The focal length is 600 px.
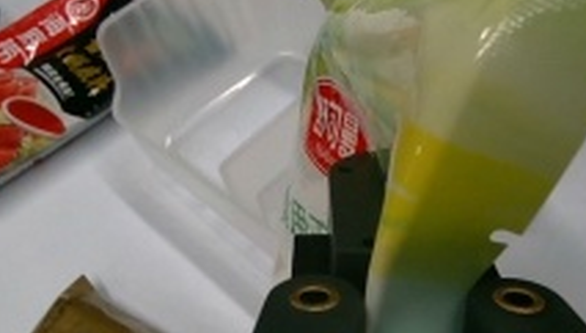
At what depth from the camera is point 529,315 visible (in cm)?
7.0

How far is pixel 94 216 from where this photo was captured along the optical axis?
0.372 m

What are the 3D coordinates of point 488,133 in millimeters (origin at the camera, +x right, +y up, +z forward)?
(21, 4, 63)

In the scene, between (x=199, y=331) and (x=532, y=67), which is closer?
(x=532, y=67)

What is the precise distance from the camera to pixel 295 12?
39.1 cm

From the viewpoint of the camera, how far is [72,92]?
41.7 cm

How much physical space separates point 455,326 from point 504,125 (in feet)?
0.092

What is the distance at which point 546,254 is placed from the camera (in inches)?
11.35

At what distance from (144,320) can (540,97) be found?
0.290 meters

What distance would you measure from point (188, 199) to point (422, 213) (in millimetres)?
305

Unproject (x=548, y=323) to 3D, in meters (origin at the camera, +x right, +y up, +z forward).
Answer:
(0.030, -0.019, 0.068)

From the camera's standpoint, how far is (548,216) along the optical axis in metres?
0.302

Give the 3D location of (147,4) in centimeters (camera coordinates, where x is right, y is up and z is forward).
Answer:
(-8.2, 9.2, 34.6)

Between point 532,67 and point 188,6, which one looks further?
point 188,6

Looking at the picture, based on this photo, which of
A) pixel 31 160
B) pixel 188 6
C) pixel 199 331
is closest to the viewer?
pixel 199 331

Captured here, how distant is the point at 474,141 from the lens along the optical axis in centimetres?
6.4

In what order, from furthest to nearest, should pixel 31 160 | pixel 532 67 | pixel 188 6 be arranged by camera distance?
pixel 31 160
pixel 188 6
pixel 532 67

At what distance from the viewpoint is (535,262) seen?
287 millimetres

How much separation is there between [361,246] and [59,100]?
1.211ft

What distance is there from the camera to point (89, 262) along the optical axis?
1.144 ft

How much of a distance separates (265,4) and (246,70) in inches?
1.94

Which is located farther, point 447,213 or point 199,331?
point 199,331

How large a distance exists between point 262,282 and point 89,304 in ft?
0.285
